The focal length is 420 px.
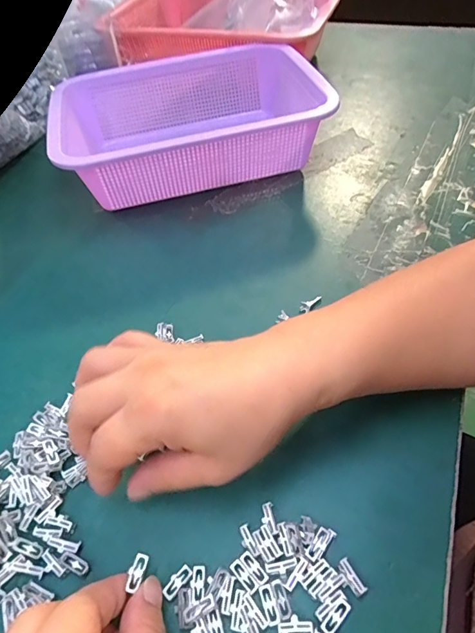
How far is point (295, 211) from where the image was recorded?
402mm

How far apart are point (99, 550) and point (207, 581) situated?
0.203 feet

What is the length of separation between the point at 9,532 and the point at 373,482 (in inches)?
8.04

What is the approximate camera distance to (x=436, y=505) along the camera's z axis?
22.9 centimetres

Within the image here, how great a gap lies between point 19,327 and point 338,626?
28.8cm

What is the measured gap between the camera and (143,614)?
0.183m

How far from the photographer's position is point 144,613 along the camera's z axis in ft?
0.605

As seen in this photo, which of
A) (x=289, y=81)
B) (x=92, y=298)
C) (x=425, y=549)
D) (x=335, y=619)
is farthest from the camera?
(x=289, y=81)

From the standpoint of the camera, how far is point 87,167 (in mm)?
361

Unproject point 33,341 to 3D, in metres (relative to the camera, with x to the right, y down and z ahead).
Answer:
(-0.155, 0.019, 0.319)

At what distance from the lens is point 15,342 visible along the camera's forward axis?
1.053 feet

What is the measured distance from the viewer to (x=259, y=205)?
41.0 centimetres

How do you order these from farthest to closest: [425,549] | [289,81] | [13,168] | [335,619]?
[13,168], [289,81], [425,549], [335,619]

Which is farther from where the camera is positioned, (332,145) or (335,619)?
(332,145)

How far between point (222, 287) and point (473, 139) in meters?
0.336

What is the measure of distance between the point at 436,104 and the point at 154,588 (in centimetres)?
55.6

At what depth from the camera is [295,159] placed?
418 mm

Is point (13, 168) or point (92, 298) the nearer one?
point (92, 298)

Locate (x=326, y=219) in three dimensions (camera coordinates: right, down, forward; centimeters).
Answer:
(8.3, -9.1, 39.3)

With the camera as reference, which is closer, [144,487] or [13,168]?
[144,487]

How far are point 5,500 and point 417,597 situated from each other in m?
0.224

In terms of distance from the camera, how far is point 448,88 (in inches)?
20.42

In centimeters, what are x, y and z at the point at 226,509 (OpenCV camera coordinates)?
(-0.6, 10.6, 23.3)
